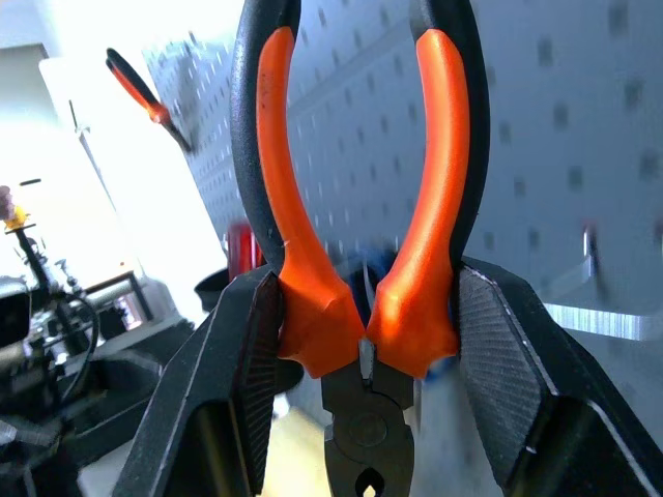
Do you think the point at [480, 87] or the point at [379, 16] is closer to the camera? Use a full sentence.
Looking at the point at [480, 87] and the point at [379, 16], the camera sits closer to the point at [480, 87].

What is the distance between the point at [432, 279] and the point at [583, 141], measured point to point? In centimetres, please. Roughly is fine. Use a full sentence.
A string stretched from the point at [432, 279] to the point at [583, 141] would measure 12 centimeters.

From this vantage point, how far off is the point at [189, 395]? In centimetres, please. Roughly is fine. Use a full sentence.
In camera coordinates, the point at [189, 395] has a depth of 6 centimeters.

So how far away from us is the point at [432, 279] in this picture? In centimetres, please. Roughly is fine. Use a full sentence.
The point at [432, 279] appears at a camera distance of 9 centimeters.

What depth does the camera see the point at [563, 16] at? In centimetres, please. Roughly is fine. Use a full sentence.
Relative to the camera, the point at [563, 16] sits at a depth of 15 centimeters.

